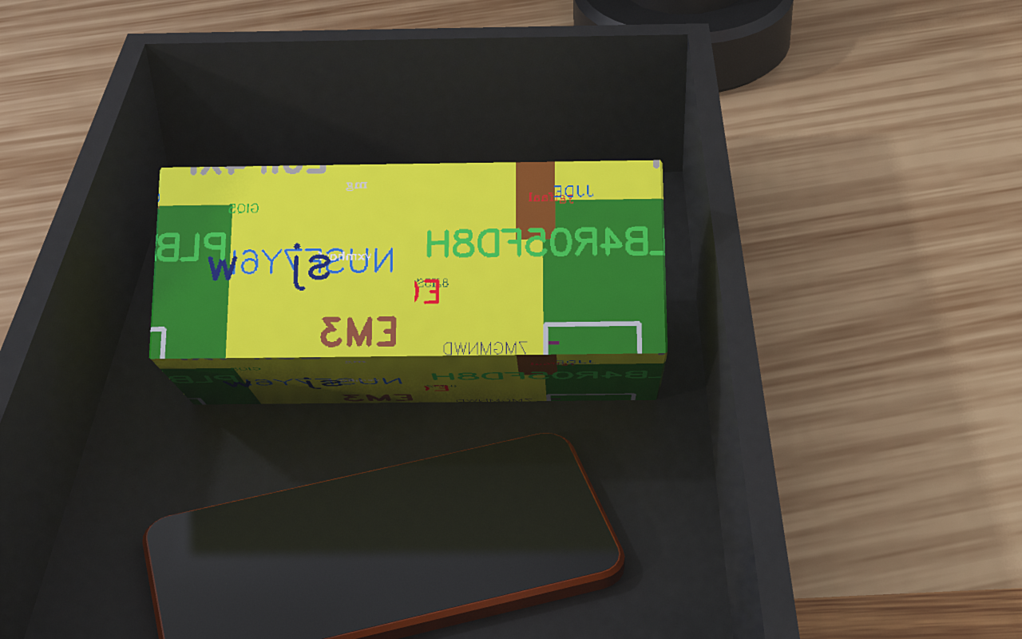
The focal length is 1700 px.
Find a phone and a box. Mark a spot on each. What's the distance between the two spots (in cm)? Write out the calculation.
Phone: pixel (387, 549), depth ~ 59.4 cm
Box: pixel (411, 283), depth ~ 60.6 cm
Offset in the image plane ~ 9.4 cm
Depth offset = 60.6 - 59.4 = 1.2 cm
Straight-line distance = sqrt(offset in the image plane**2 + depth offset**2) = sqrt(9.4**2 + 1.2**2) = 9.5 cm
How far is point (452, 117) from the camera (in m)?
0.774
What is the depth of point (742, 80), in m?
0.847
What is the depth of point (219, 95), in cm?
76.9
